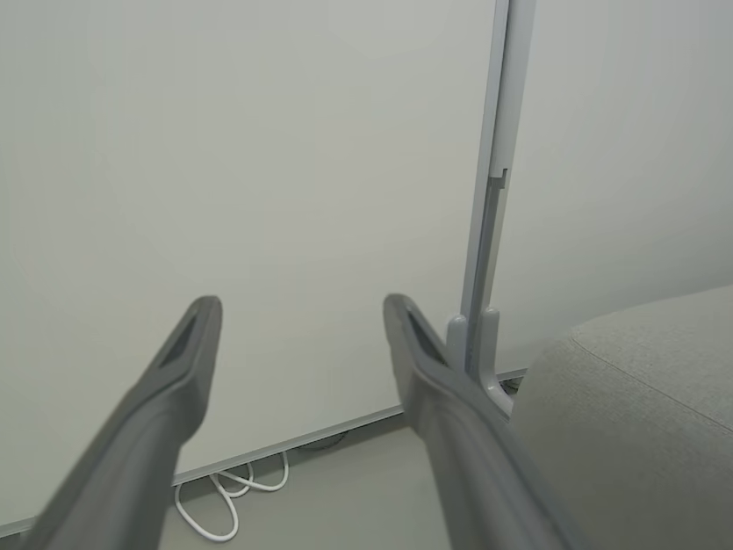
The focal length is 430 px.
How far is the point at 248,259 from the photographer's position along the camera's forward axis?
583mm

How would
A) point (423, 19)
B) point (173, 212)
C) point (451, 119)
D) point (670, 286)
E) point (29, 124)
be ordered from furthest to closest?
point (670, 286) → point (451, 119) → point (423, 19) → point (173, 212) → point (29, 124)

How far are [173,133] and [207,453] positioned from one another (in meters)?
0.481

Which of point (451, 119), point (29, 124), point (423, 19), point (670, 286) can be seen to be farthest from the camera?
point (670, 286)

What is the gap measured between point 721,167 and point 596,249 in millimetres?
406

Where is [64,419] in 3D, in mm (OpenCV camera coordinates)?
(-400, 193, 523)

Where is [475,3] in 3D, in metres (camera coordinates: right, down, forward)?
(0.155, -0.387, 0.627)

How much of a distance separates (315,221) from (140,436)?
1.841 feet

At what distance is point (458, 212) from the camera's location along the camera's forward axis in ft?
2.427

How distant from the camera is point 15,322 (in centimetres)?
46.0

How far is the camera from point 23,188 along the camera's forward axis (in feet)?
1.395

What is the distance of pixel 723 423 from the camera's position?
1.354 feet

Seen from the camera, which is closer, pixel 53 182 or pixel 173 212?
pixel 53 182

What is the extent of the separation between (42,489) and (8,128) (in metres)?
0.478

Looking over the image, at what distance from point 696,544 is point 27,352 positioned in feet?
2.396

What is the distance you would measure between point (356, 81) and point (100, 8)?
31.2 cm

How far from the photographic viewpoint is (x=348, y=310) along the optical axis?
27.35 inches

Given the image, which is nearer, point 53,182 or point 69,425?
point 53,182

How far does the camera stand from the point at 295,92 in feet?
1.779

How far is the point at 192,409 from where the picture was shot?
79 millimetres

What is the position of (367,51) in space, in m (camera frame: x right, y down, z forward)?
(0.002, -0.297, 0.572)

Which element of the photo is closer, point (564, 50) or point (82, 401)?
point (82, 401)

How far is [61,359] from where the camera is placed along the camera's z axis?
49.9 cm
